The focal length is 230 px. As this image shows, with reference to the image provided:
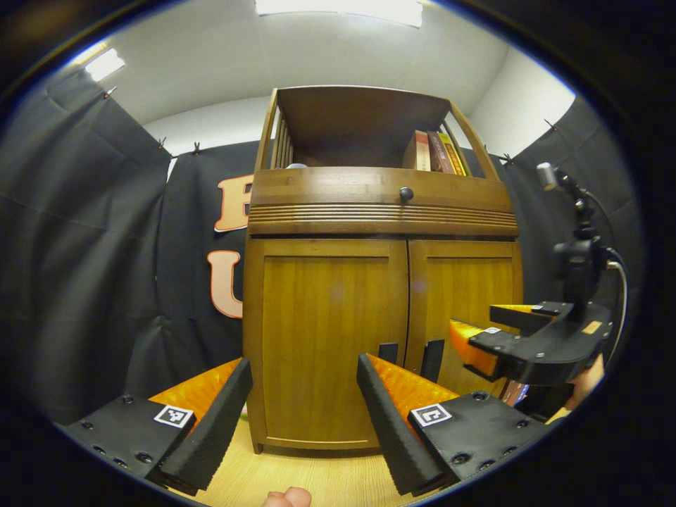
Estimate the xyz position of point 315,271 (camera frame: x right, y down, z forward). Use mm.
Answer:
(-38, 34, 371)

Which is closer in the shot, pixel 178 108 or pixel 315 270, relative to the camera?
pixel 315 270

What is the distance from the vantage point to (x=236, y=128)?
1.574 meters

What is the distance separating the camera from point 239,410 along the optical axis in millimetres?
93

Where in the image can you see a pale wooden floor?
(303,475)

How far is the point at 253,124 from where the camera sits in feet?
5.187

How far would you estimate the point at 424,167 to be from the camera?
575 mm

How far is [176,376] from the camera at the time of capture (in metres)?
0.689

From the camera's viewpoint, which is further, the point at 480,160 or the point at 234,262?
the point at 234,262

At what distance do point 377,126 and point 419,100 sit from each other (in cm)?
20.9

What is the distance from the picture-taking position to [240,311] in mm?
818

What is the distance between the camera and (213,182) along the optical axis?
3.047 feet

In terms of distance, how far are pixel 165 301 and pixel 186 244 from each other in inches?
12.66

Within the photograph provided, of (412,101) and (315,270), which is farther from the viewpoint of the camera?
(412,101)

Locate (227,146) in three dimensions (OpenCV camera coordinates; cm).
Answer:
(-58.4, -67.9, 100.2)

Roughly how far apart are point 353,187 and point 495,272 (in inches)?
13.72

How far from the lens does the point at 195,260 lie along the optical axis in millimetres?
870

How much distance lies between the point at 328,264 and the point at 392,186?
0.679 ft
